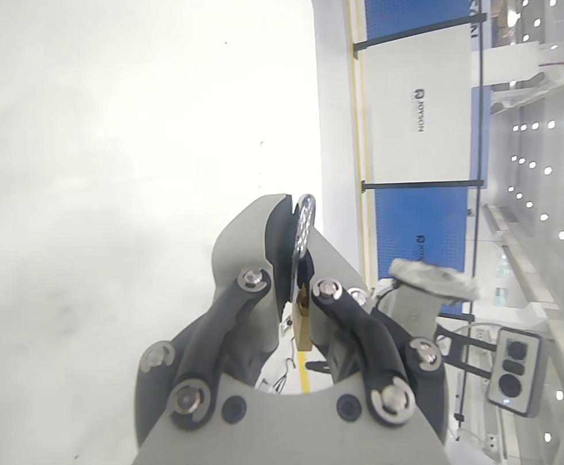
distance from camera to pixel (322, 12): 2.03 metres.
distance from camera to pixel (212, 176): 0.33 metres.
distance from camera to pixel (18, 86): 0.17 metres.
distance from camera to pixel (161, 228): 0.28 metres.
